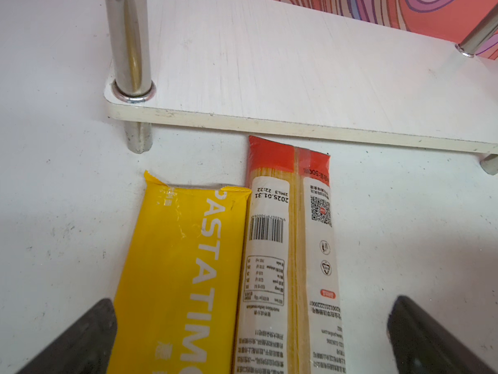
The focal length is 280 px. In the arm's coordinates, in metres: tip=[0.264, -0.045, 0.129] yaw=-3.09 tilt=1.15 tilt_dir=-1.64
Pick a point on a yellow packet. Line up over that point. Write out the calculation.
Yellow packet: at (169, 368)
Going straight down, the gripper lands at: (206, 351)
Gap right in the image ≈ -0.020 m
Gap up in the image ≈ -0.008 m
Image right, in the arm's axes = (cos(yaw), sin(yaw)) = (cos(-3.09), sin(-3.09)) = (-0.999, -0.052)
Image up, in the arm's axes = (-sin(yaw), cos(yaw)) = (0.052, -0.999)
Move = gap right × image right + gap up × image up = -0.020 × (-0.999, -0.052) + (-0.008) × (0.052, -0.999) = (0.020, 0.009) m
New position = tip + move = (0.264, -0.045) + (0.020, 0.009) = (0.284, -0.036) m
Distance to move = √(0.020² + 0.009²) = 0.022 m
Already lined up (within 0.02 m)? 0.022 ≥ 0.02, so no
